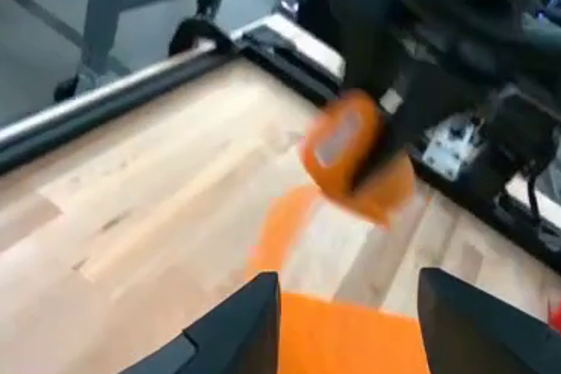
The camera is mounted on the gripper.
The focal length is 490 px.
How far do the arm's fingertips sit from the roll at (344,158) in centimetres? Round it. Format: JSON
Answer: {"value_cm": 12}
